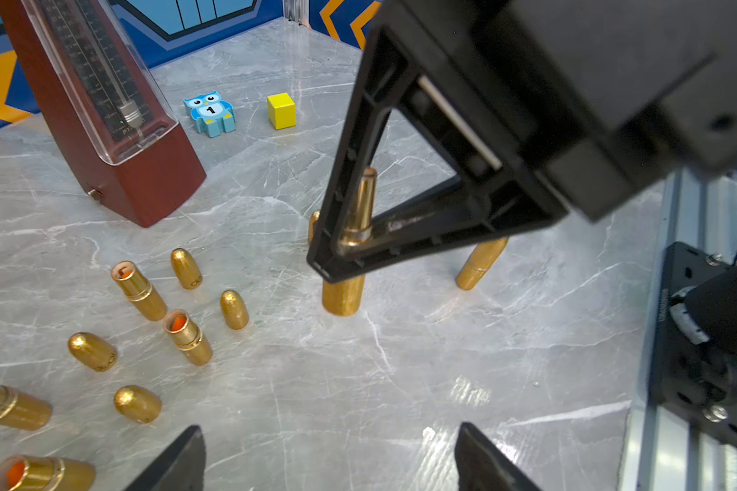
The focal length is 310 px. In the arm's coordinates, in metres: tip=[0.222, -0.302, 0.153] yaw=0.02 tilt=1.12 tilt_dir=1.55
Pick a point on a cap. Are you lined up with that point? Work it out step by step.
Cap: pixel (362, 211)
Where the gripper would land if lowered straight down: (316, 478)
Offset right in the picture ≈ 0.009 m
Offset up in the picture ≈ 0.066 m
Picture right, in the arm's axes = (cos(yaw), sin(yaw)) = (cos(0.02), sin(0.02)) = (1.000, 0.020)
Picture up, in the arm's axes = (-sin(yaw), cos(yaw)) = (-0.020, 1.000)
Move = offset right × picture right + offset up × picture up = 0.009 × (1.000, 0.020) + 0.066 × (-0.020, 1.000) = (0.008, 0.066) m
Goal = tip + move = (0.222, -0.302) + (0.008, 0.066) = (0.230, -0.236) m
Length of the move = √(0.008² + 0.066²) = 0.066 m
Lined up (within 0.02 m)? 0.066 ≥ 0.02, so no
